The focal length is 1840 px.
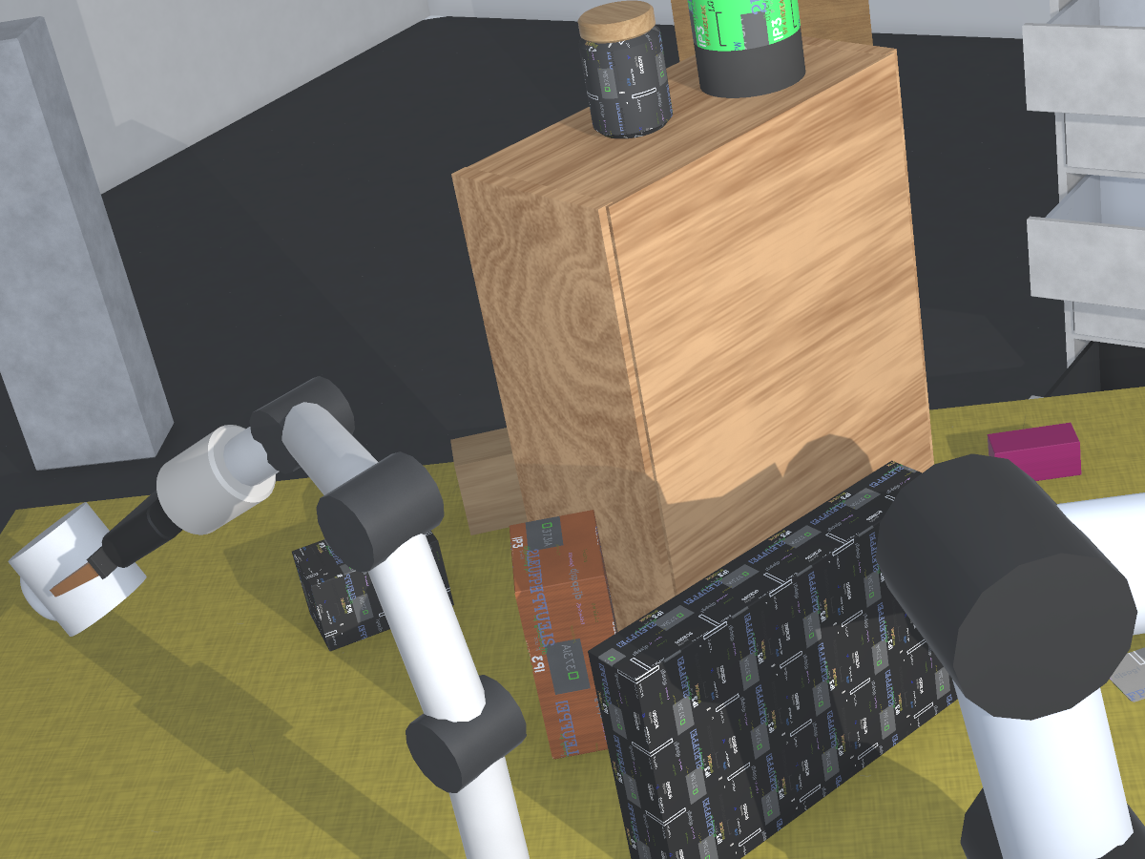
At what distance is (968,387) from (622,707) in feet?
7.184

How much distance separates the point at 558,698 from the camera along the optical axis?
142.7 centimetres

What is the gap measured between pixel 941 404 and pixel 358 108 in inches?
100.35

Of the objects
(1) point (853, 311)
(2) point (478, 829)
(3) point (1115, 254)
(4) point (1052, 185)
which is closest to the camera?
(2) point (478, 829)

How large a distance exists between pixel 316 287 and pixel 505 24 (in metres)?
1.862

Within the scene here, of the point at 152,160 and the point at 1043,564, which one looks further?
the point at 152,160

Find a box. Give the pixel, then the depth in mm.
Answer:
(764, 684), 1282 mm

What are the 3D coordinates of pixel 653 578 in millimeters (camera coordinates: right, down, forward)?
(66, 122, 1503)

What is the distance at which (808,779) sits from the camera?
1.345 meters

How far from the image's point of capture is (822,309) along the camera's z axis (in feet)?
5.047

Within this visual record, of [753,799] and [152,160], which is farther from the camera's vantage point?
[152,160]

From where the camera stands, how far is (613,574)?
154.4 cm

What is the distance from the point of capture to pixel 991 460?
1.027 metres

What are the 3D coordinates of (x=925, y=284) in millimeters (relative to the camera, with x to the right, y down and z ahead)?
(706, -290, 3680)

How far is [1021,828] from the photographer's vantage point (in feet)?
3.465

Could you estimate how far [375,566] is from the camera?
112.9cm

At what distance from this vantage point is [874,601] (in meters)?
1.332

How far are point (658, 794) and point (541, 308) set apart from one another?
404 millimetres
